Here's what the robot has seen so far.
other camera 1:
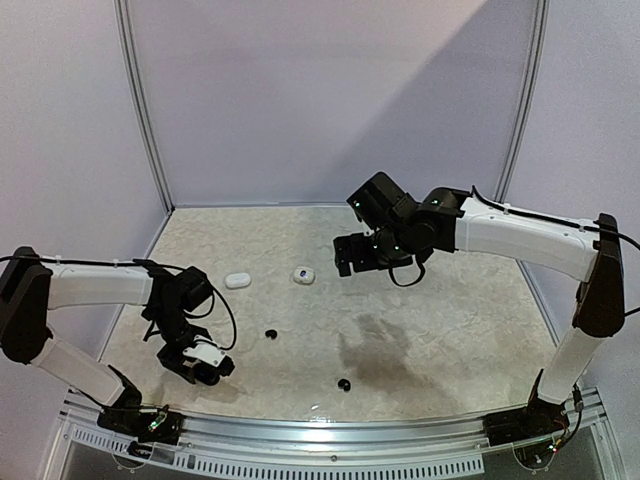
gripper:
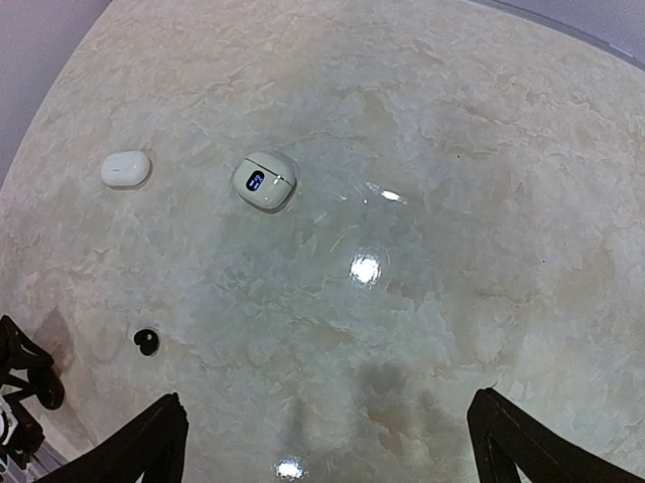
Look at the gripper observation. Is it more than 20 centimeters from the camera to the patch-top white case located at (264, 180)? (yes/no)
yes
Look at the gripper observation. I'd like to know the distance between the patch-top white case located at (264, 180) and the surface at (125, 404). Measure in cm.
My estimate is 26.4 centimeters.
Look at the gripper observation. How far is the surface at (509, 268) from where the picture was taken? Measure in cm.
26.6 centimeters, roughly.
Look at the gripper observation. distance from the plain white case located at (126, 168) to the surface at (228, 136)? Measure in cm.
Around 11.8 centimeters, point to point.
